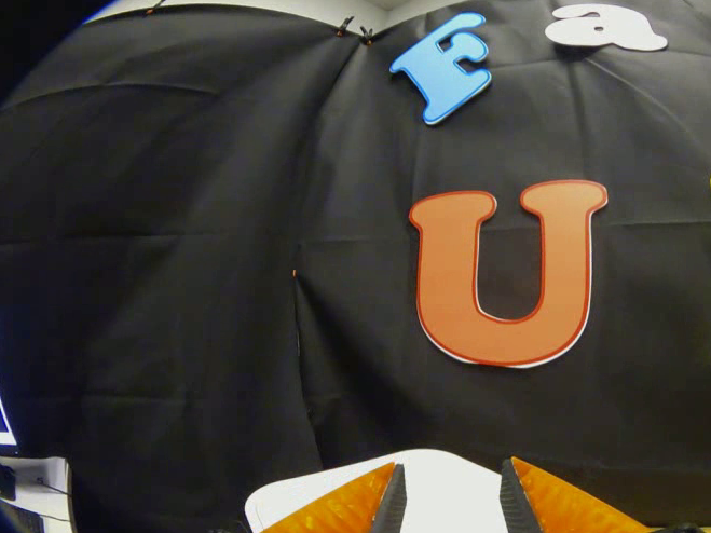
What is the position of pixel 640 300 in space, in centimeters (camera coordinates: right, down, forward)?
(33.4, 3.3, 30.7)

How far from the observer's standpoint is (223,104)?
713 mm

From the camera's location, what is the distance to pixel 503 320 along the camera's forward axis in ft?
1.410

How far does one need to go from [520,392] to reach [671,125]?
0.501 m

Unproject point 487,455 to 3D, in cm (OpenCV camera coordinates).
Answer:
(17.9, 31.5, 40.6)

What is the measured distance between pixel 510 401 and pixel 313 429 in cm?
44.6

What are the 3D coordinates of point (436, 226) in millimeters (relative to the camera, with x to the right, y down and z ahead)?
(126, -76, 543)

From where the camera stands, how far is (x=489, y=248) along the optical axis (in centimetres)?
47.1

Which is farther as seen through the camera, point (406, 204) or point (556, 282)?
point (406, 204)

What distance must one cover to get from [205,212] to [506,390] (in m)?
0.682

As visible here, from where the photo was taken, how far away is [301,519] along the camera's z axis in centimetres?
8.2

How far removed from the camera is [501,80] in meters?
0.528

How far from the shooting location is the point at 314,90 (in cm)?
80.7

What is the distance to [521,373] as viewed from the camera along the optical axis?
0.397 m

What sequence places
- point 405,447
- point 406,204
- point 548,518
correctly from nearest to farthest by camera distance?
point 548,518
point 405,447
point 406,204

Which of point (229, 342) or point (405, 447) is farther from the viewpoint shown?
point (229, 342)

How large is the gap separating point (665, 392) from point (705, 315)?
0.121 metres

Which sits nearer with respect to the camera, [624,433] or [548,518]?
[548,518]

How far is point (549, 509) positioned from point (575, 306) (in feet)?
1.213

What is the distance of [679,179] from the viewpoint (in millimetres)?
288

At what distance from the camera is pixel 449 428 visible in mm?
457

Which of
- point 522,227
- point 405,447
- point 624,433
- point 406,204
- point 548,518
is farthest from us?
point 406,204

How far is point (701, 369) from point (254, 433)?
791mm
